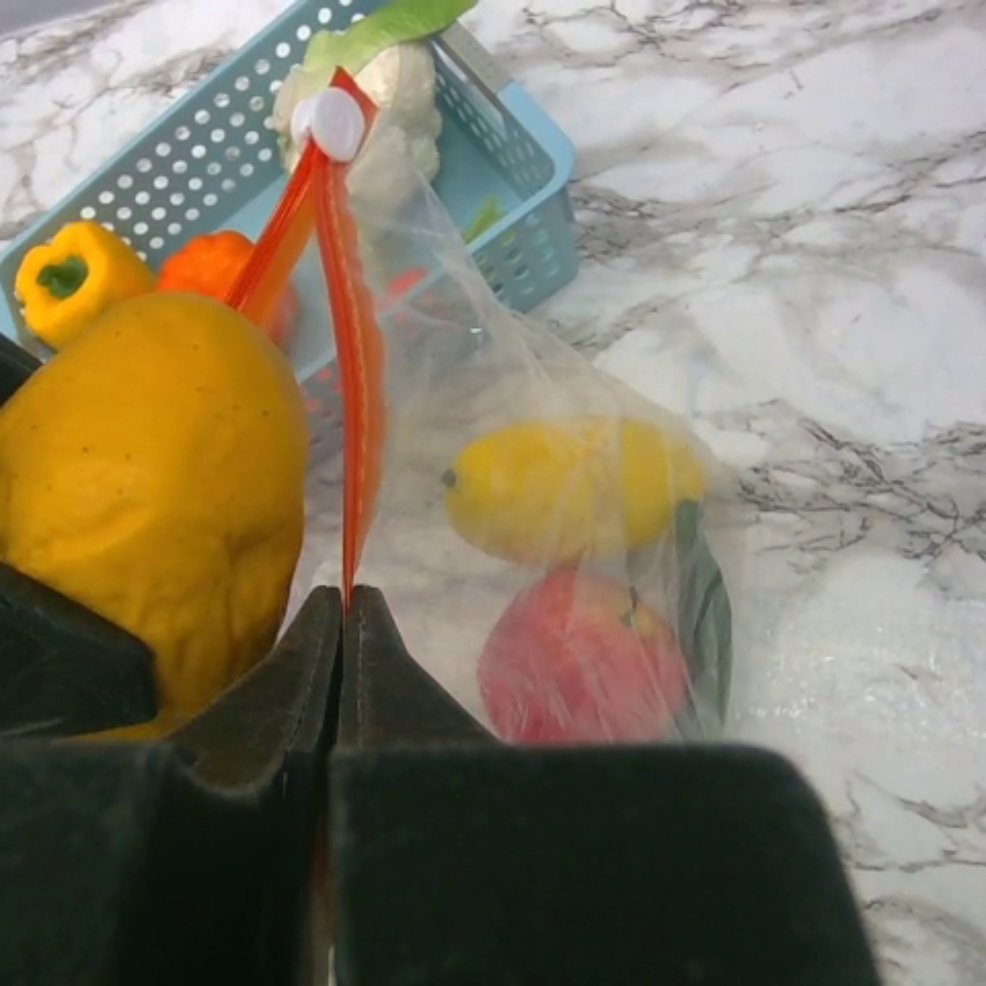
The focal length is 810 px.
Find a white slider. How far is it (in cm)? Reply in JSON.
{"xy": [329, 118], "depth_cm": 18.0}
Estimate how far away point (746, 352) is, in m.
0.378
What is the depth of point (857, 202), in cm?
37.7
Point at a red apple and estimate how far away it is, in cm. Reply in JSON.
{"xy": [627, 672], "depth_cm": 31.0}
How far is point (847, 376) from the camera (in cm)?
35.7
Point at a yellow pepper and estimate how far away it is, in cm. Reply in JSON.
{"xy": [83, 272], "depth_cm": 45.6}
